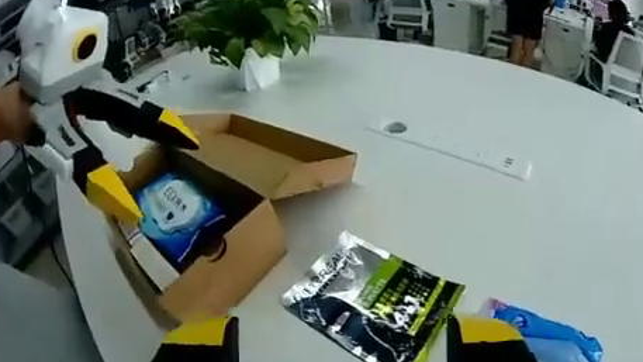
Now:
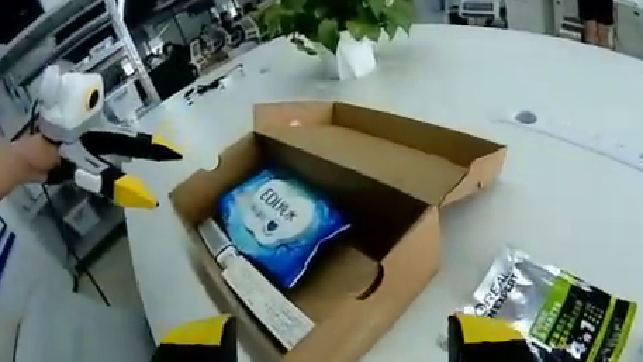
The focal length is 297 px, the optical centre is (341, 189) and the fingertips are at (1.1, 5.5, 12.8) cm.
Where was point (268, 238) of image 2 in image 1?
[166, 226]
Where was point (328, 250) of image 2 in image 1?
[206, 234]
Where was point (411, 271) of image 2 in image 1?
[252, 246]
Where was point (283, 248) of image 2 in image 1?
[177, 233]
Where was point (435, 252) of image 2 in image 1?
[277, 236]
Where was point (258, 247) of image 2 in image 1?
[159, 232]
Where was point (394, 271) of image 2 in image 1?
[234, 244]
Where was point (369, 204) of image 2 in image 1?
[237, 199]
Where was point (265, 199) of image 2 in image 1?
[166, 195]
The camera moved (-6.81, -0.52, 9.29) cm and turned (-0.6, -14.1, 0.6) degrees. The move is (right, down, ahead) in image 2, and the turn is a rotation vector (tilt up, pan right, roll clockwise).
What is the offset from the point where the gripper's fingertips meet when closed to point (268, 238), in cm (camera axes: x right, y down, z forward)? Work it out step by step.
Same point in image 1: (166, 226)
Lens distortion: too large to triangulate
Depth by eye ≈ 31.8 cm
Right of the camera ≈ -8.1 cm
Down from the camera ≈ 5.5 cm
From the fingertips = (right, down, depth) - fingertips = (-8.1, 5.5, 31.8) - (1.1, 5.5, 12.8) = (-9.2, 0.0, 19.0) cm
Would closing now pinch that exact spot? no
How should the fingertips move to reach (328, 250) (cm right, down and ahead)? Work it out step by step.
Same point in image 1: (206, 234)
Lens distortion: too large to triangulate
Depth by eye ≈ 31.8 cm
Right of the camera ≈ -1.4 cm
Down from the camera ≈ 6.7 cm
From the fingertips = (right, down, depth) - fingertips = (-1.4, 6.7, 31.8) - (1.1, 5.5, 12.8) = (-2.5, 1.2, 19.0) cm
Would closing now pinch that exact spot? no
